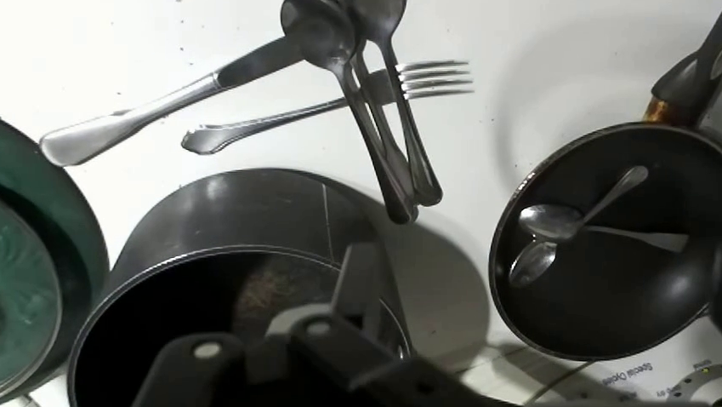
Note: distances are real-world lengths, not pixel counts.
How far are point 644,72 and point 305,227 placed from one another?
0.845 ft

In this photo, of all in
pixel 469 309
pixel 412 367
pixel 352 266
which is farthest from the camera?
pixel 469 309

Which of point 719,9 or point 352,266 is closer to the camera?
point 352,266

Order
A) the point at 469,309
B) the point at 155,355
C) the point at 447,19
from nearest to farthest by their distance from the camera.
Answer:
the point at 447,19
the point at 155,355
the point at 469,309

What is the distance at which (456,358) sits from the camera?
51.5 cm

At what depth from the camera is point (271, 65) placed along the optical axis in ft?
1.286

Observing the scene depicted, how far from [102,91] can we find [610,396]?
425mm

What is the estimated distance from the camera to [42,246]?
420mm

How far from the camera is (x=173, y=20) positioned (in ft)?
1.238

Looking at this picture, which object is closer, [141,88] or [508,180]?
[141,88]

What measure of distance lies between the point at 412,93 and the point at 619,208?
0.187 meters

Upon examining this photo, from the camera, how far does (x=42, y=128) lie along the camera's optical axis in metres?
0.402

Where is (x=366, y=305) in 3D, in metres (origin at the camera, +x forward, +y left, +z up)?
(0.130, -0.001, -0.021)

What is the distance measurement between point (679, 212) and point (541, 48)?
18.1 cm

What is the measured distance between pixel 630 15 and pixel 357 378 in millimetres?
380

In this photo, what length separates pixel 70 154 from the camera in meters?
0.411

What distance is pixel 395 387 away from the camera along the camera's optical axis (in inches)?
3.63

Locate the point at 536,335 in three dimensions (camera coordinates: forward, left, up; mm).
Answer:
(467, -134, -101)

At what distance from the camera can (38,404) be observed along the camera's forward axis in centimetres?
49.2

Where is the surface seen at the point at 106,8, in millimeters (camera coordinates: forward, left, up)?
(372, 143, 111)

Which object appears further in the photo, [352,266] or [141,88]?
[141,88]

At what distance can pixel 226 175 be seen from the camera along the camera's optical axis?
1.391 feet

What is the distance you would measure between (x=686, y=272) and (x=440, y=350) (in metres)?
0.209
